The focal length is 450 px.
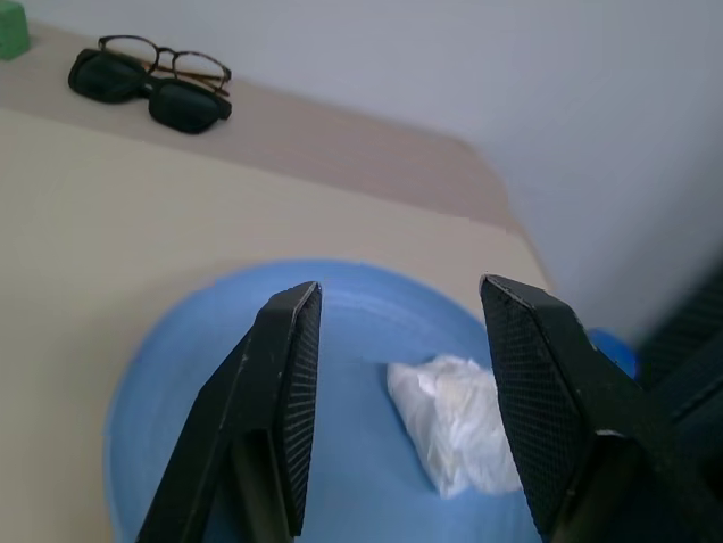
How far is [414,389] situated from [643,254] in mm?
804

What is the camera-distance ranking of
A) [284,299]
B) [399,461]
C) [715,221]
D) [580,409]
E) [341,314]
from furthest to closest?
[715,221]
[341,314]
[399,461]
[284,299]
[580,409]

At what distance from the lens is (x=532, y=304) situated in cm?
7.8

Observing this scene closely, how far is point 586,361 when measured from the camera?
0.066m

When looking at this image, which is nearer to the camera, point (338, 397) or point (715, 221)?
point (338, 397)

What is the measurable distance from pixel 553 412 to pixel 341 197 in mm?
333

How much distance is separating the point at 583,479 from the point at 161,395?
160 millimetres

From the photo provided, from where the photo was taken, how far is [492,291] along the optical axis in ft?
0.321

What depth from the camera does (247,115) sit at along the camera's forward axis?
0.454 meters

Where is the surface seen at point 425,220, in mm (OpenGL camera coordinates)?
(56, 45, -399)

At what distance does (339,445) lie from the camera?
7.71 inches

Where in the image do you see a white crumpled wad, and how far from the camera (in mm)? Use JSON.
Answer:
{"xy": [451, 418], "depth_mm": 205}

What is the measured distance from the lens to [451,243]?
0.381m

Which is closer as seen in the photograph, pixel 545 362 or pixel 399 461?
pixel 545 362

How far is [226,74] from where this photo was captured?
0.477 meters

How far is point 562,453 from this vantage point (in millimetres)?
64

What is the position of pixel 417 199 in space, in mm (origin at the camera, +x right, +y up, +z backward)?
(52, 68, -425)

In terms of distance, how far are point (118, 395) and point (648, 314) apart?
985 millimetres
